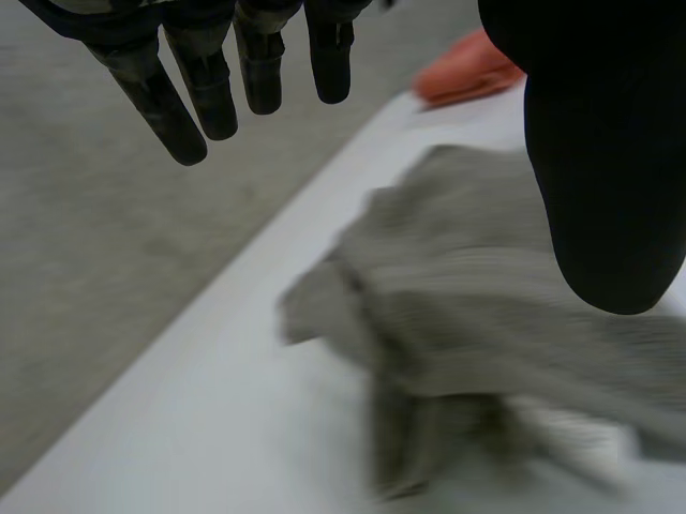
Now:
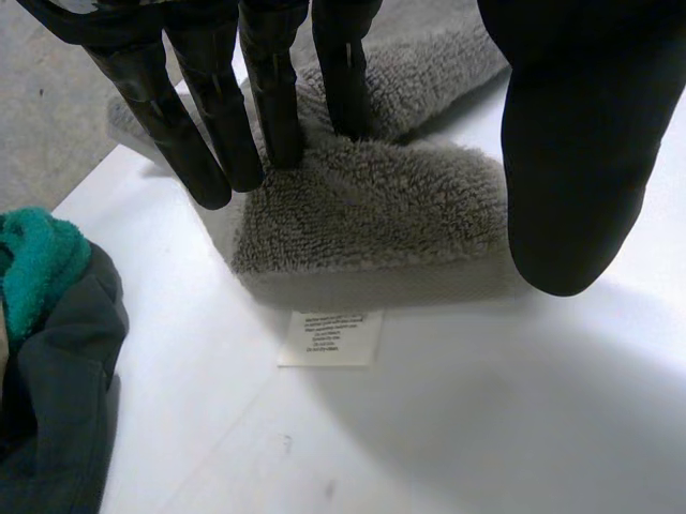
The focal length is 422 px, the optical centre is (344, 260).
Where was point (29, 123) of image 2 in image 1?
[14, 397]
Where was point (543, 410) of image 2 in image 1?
out of view
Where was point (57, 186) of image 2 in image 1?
[30, 452]
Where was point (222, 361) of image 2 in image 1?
out of view
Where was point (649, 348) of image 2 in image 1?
out of view
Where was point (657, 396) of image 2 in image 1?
out of view
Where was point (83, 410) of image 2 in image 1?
out of view
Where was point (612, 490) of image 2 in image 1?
out of view
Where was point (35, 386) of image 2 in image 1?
out of view
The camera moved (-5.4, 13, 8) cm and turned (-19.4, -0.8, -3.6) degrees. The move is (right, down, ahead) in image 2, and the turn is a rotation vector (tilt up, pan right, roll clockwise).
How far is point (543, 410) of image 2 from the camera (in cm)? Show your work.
Same point in image 1: out of view, so can't triangulate
Depth by eye ≈ 12.5 cm
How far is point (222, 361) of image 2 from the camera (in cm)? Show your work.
Same point in image 1: out of view, so can't triangulate
Depth by eye ≈ 19.4 cm
